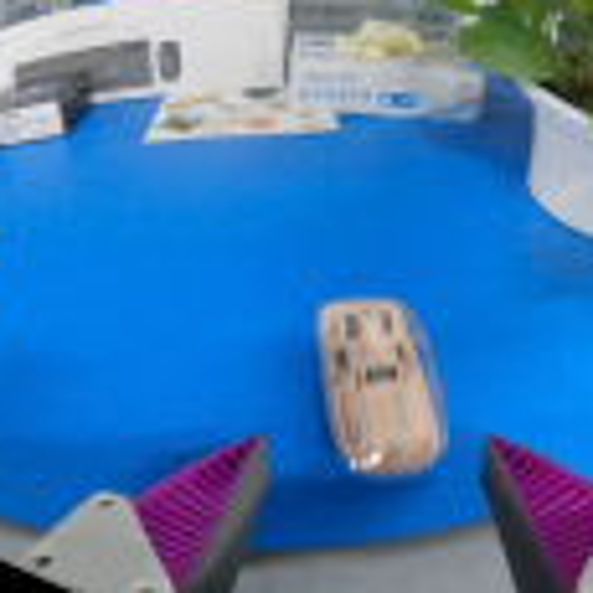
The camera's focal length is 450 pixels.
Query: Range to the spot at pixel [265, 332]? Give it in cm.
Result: 26.9
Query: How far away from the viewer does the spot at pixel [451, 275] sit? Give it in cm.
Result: 30.1
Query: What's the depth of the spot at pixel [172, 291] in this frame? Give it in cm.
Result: 29.4
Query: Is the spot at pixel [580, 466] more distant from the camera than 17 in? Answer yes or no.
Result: no
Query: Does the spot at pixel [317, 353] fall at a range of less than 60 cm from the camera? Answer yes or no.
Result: yes
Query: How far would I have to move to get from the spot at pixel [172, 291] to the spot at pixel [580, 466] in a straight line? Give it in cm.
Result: 27.0
